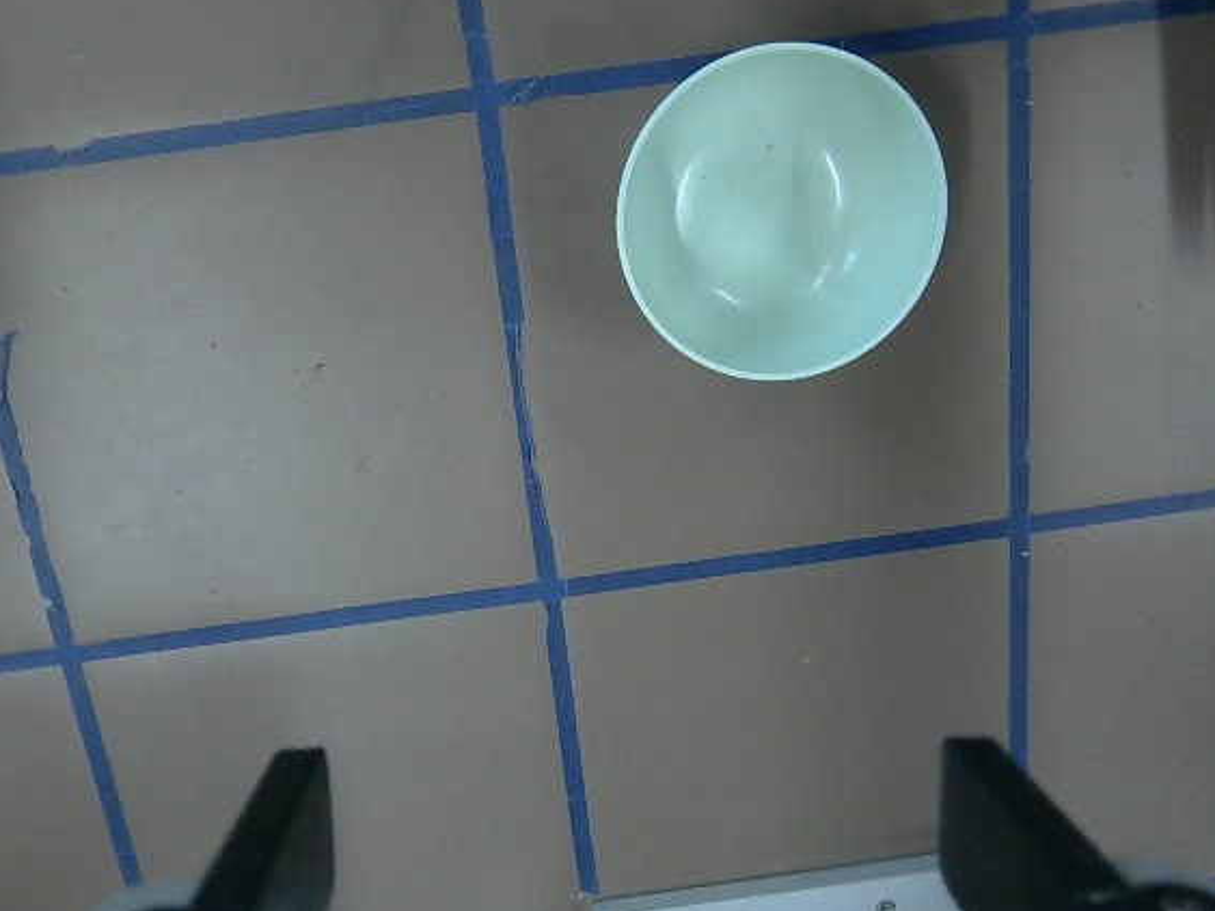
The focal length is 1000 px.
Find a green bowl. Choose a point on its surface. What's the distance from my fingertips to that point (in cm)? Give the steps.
Where the fingertips would meet: at (628, 765), depth ~ 16.0 cm
Green bowl: at (782, 197), depth ~ 46.0 cm
Forward = object depth - fingertip depth = 46.0 - 16.0 = 30.0 cm
Right of the fingertips ~ 9.2 cm
Down from the fingertips ~ -15.2 cm
Total distance = sqrt(forward**2 + right**2 + down**2) = sqrt(30.0**2 + 9.2**2 + (-15.2)**2) = 34.9 cm
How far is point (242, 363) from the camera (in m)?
0.475
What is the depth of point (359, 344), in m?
0.474
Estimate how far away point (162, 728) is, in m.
0.525
